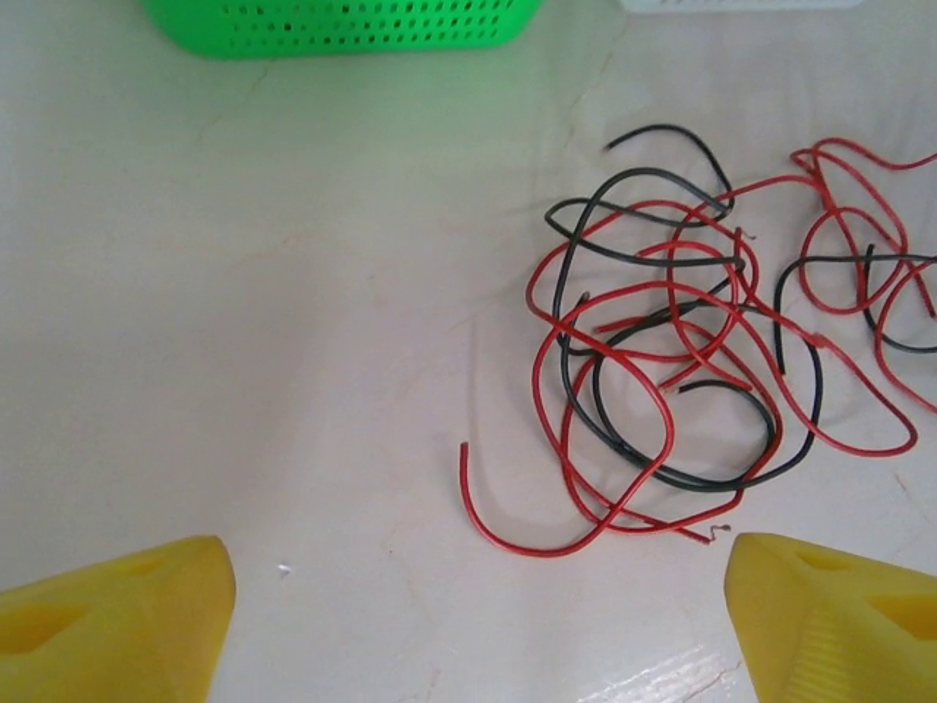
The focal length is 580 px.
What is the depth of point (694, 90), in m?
0.349
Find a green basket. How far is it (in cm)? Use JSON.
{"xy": [215, 28], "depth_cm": 25.2}
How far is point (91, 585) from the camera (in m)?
0.074
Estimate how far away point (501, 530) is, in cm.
24.7
